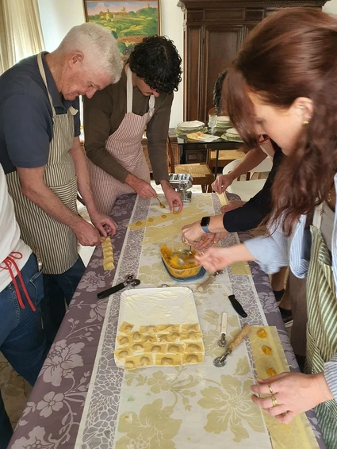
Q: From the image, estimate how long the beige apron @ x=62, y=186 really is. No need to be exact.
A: 3 ft
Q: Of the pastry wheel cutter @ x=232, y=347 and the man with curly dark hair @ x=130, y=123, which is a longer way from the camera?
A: the man with curly dark hair
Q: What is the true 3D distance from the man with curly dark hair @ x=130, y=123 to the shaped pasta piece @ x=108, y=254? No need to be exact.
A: 3 ft
